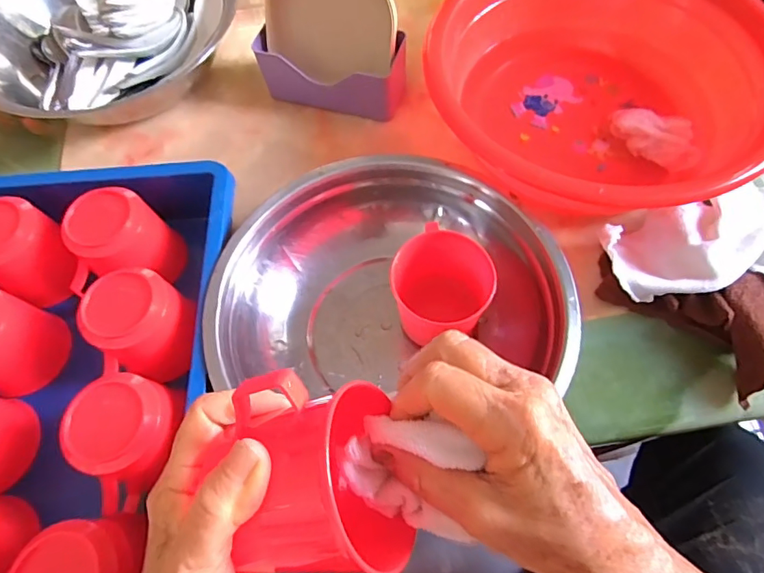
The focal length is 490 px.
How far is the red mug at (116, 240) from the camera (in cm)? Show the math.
Edges: (63, 241), (184, 241)
Physical span: about 10.2 cm
Span in the image = 184 - 63 = 121 px
Depth = focal length * physical span / span in the image = 490 * 10.2 / 121 = 41.3 cm
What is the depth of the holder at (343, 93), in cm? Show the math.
Edges: (256, 63), (405, 68)
Physical span: about 15.5 cm
Span in the image = sqrt((405 - 256)^2 + (68 - 63)^2) = 149 px
Depth = focal length * physical span / span in the image = 490 * 15.5 / 149 = 51.0 cm
